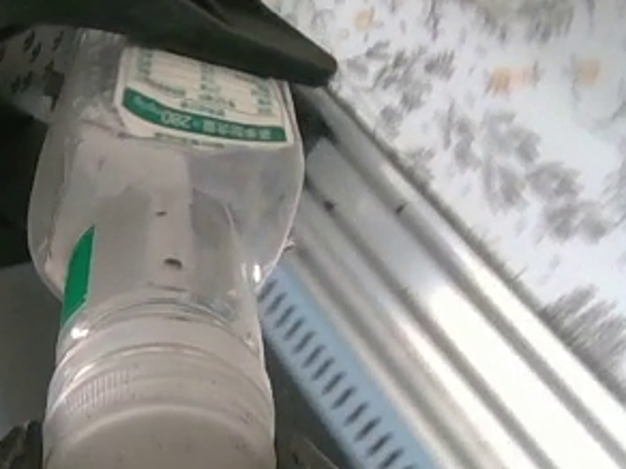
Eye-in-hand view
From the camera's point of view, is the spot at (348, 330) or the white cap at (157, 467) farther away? The spot at (348, 330) is deeper.
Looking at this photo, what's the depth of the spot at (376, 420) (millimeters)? 467 millimeters.
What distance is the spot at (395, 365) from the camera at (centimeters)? Roughly 46.2 centimeters from the viewpoint.
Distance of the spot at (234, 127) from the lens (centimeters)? The depth is 20.1 centimeters.
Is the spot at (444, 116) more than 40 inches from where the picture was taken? no
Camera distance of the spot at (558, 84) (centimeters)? Roughly 42.0 centimeters.
